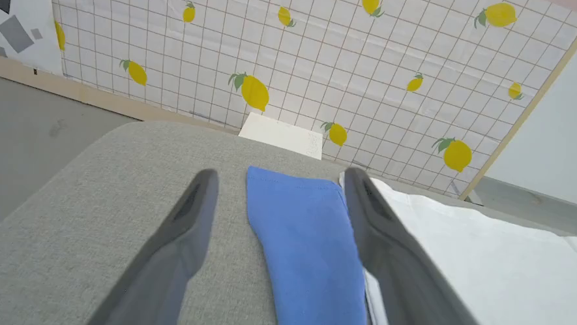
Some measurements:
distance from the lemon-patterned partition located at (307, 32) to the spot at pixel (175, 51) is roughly 36 cm
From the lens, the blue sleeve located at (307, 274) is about 25 cm away.
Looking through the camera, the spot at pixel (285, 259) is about 26 cm away.
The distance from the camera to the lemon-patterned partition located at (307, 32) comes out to 79 cm.
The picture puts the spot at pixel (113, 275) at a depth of 22 cm.
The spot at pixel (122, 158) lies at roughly 32 cm from the camera.
